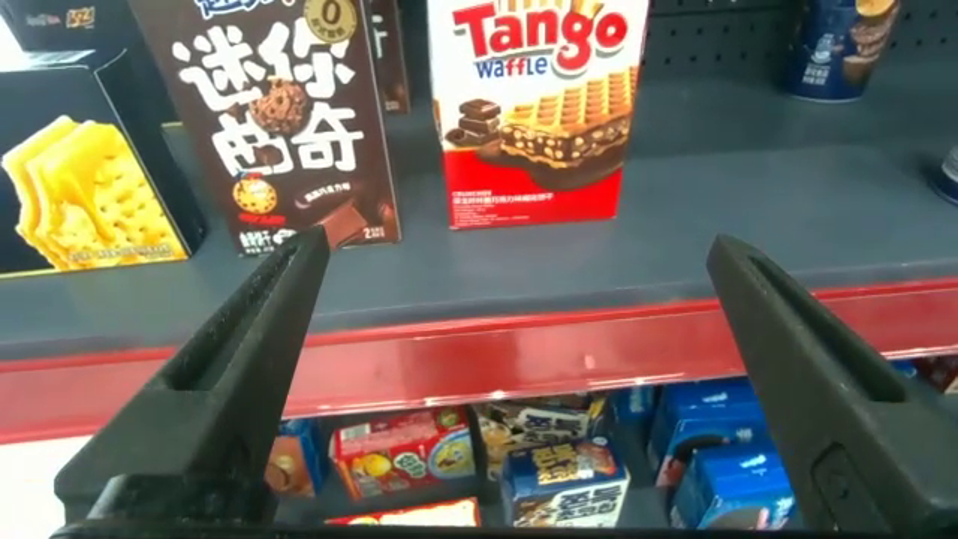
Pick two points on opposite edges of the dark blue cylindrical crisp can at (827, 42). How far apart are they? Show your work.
True size ≈ 6.4 cm
Edges: (798, 33), (878, 58)
Apparent size = √((878 − 798)² + (58 − 33)²) = 84 px
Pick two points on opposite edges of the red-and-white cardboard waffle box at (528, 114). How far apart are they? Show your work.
True size ≈ 10.1 cm
Edges: (434, 114), (633, 114)
Apparent size = 633 − 434 = 199 px
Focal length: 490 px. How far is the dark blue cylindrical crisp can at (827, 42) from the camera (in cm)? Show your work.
Distance from the camera = focal length × true size / apparent size = 490 × 6.4 / 84 = 37.3 cm
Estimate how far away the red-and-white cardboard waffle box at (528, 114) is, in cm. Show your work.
Distance from the camera = focal length × true size / apparent size = 490 × 10.1 / 199 = 24.9 cm
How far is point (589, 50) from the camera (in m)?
0.23
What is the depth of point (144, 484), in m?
0.06
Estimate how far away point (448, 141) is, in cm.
25.1
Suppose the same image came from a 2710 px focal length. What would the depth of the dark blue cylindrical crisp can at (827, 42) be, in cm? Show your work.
Distance from the camera = focal length × true size / apparent size = 2710 × 6.4 / 84 = 206.5 cm
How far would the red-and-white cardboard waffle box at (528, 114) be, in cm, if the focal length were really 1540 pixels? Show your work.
Distance from the camera = focal length × true size / apparent size = 1540 × 10.1 / 199 = 78.2 cm
